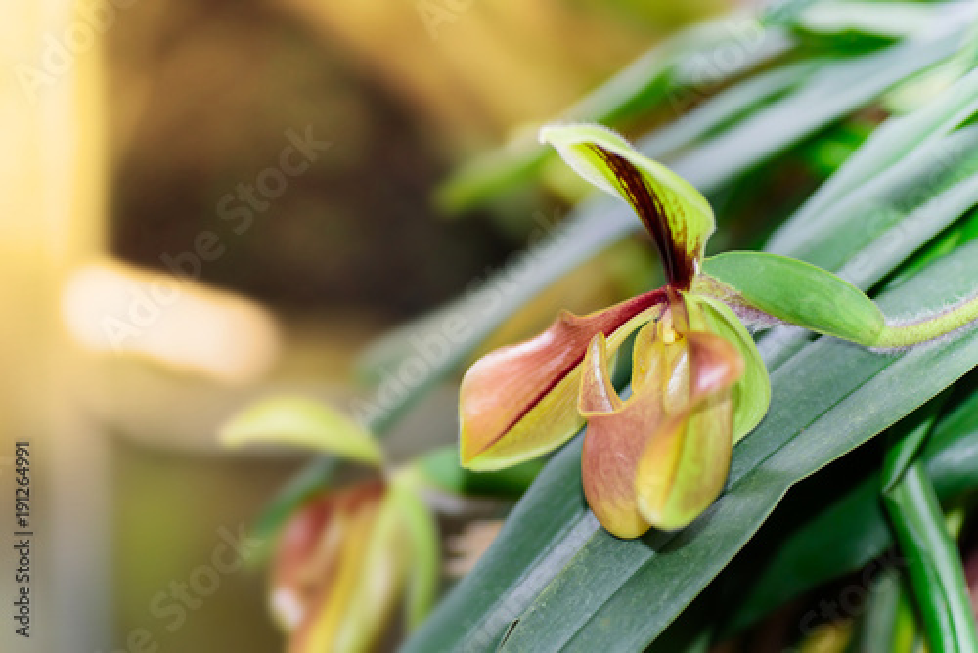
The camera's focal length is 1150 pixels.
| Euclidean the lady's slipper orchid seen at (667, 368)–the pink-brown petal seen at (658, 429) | 1.8 cm |
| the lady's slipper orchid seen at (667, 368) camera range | 24.6 cm |
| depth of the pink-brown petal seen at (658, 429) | 23.4 cm |
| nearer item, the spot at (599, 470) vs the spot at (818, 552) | the spot at (599, 470) |
